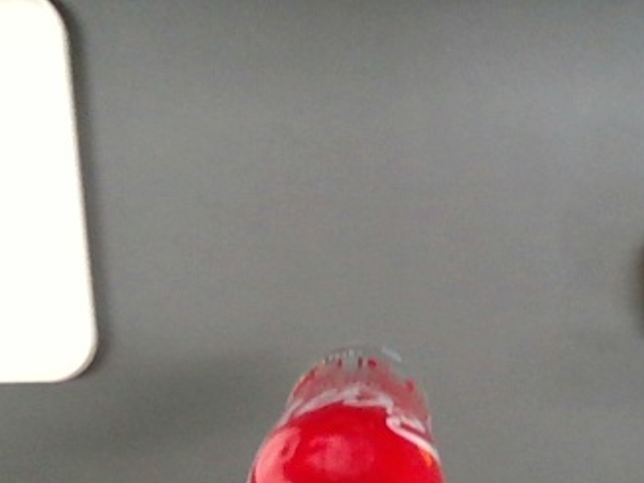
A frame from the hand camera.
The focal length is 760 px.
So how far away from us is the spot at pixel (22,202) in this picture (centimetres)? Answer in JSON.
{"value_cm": 53.8}
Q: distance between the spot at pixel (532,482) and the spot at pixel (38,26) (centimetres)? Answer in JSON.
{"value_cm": 47.4}
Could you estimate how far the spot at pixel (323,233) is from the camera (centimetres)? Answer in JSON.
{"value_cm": 53.7}
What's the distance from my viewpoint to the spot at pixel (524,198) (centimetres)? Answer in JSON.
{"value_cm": 53.1}
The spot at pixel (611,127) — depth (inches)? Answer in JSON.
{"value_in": 20.6}
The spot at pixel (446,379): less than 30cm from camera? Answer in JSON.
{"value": false}
